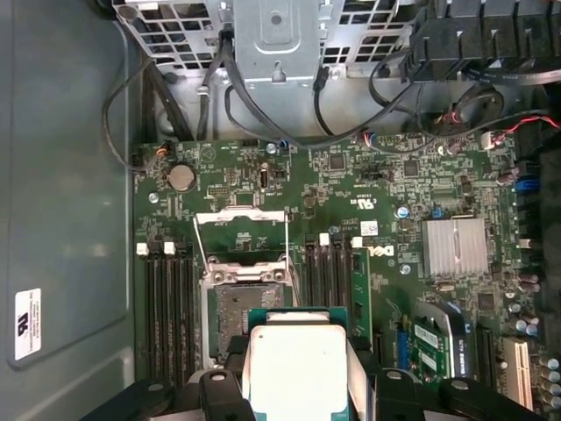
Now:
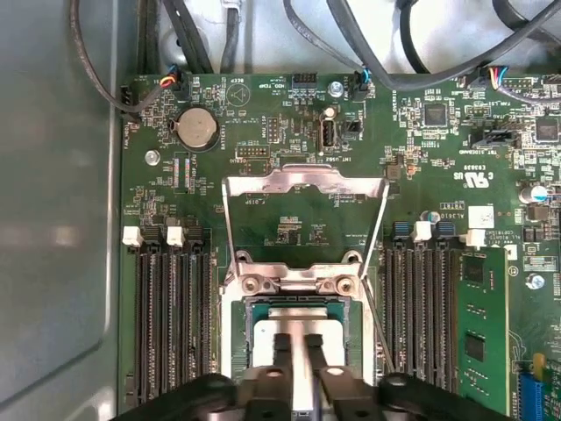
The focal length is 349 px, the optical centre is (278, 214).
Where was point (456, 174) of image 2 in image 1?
[352, 201]
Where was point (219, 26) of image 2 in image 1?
[195, 105]
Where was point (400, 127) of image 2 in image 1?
[314, 171]
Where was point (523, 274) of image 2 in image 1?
[398, 265]
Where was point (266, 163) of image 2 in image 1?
[227, 198]
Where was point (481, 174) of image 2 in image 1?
[368, 200]
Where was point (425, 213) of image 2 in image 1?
[331, 227]
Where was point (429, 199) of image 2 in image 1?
[334, 218]
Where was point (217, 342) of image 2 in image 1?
[199, 316]
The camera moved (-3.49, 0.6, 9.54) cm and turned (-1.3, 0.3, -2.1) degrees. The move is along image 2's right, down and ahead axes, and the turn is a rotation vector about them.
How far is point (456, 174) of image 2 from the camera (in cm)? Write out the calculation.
In image 1: (352, 201)
Lens distortion: small
With the camera's turn undone = (352, 201) rotated by (1.3, -0.3, 2.1) degrees = (351, 196)
Disparity in x = 351 − 456 = -105 px
Pixels from centre = 351 − 278 = 73 px
Depth = (focal length × move right − pixels from centre × move ahead) / disparity = (349 × (-3.49) − 73 × 9.54) / (-105) = (-1218.01 − 696.42) / (-105) = -1914.43 / (-105) = 18.2 cm
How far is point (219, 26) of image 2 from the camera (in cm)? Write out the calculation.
In image 1: (195, 105)
Lens distortion: small
With the camera's turn undone = (195, 105) rotated by (1.3, -0.3, 2.1) degrees = (197, 93)
Disparity in y = 93 − 26 = 67 px
Pixels from centre = 93 − 214 = -121 px
Depth = (focal length × move down − pixels from centre × move ahead) / disparity = (349 × 0.6 − (-121) × 9.54) / 67 = (209.4 − (-1154.34)) / 67 = 1363.74 / 67 = 20.4 cm
